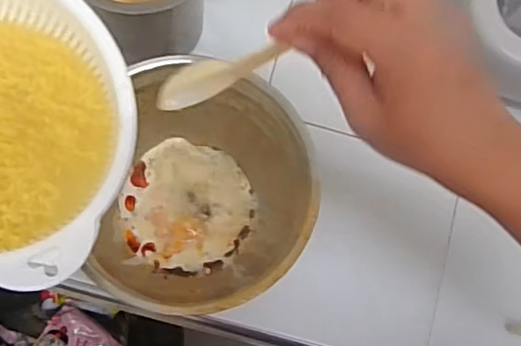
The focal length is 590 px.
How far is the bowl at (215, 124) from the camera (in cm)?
47.3
